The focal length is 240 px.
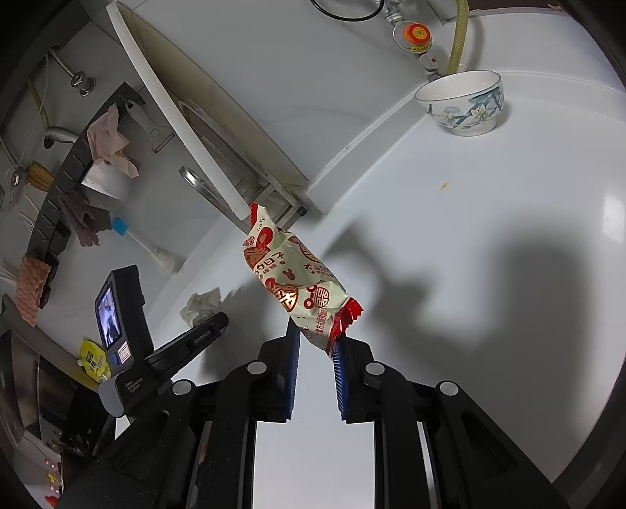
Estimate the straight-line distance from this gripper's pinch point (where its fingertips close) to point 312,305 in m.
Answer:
0.03

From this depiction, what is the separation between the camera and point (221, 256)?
1.519ft

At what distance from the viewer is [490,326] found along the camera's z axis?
109 millimetres

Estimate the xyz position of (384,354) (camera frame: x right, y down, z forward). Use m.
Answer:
(0.045, 0.057, 0.145)

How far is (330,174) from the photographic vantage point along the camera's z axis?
28.1cm

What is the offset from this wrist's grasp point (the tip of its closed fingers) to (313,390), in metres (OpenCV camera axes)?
(-0.001, 0.053, 0.030)

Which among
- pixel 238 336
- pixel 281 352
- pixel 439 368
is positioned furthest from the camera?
pixel 238 336

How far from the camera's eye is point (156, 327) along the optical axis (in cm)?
50.7

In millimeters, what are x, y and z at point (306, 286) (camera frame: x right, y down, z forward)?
(-3, 9, 111)

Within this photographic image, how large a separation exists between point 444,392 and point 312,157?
0.28 m

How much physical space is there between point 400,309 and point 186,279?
50.2 centimetres

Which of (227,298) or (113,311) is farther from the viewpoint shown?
(227,298)

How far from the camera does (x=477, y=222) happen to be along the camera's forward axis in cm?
15.2

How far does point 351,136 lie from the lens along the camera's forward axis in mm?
283

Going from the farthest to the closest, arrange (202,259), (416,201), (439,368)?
(202,259), (416,201), (439,368)

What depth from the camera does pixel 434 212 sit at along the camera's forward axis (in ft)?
0.61

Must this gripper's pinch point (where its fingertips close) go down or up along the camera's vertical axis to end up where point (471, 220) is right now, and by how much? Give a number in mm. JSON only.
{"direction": "up", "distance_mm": 73}

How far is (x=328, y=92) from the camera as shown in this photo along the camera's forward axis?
24.6cm

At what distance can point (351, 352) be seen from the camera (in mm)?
89

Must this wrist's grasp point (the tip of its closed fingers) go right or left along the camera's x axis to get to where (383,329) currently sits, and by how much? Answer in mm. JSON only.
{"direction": "right", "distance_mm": 46}

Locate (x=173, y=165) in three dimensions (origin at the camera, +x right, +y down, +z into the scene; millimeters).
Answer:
(-288, -209, 399)

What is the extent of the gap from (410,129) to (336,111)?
0.402 feet

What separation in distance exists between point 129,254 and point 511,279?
630mm

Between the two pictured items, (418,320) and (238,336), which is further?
(238,336)

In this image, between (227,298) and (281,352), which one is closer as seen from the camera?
(281,352)

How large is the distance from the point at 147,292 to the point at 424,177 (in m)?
0.60
